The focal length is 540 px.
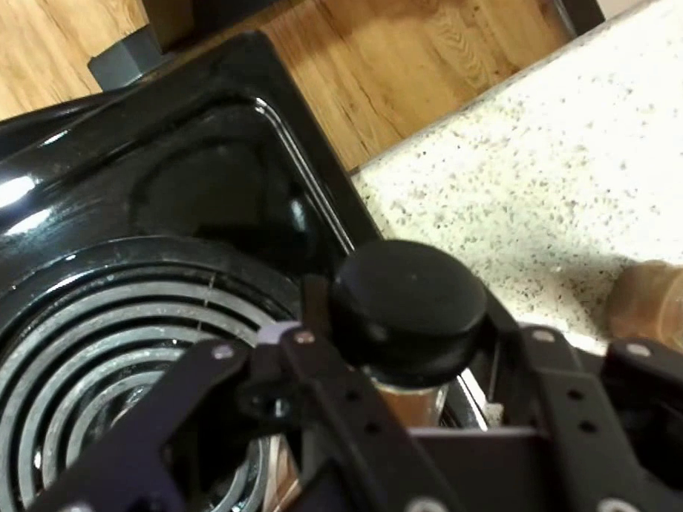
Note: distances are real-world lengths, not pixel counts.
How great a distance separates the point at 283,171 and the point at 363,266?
15.3 cm

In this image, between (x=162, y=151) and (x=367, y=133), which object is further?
(x=367, y=133)

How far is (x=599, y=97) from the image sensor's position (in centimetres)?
39.9

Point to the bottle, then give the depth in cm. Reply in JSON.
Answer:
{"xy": [408, 305], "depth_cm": 14.6}

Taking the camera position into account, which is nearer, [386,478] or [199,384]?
[386,478]

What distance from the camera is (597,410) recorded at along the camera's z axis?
0.318ft

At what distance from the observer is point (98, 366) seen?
274 millimetres

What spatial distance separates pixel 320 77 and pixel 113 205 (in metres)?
0.989

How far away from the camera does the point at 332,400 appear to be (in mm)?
96

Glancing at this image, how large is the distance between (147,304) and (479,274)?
0.730 feet

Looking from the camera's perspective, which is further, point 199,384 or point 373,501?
point 199,384

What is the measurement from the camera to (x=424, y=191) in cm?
37.3

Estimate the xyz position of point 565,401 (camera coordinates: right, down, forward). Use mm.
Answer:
(40, 26, 102)

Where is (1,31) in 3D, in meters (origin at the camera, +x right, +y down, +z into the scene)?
(-0.675, -0.446, 1.033)

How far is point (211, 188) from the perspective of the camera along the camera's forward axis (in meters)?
0.292

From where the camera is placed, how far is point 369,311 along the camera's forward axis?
144 mm

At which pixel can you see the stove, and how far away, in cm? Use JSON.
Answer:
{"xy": [174, 194], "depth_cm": 28.9}

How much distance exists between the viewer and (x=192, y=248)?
290 mm

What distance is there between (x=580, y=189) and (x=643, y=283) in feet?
0.246
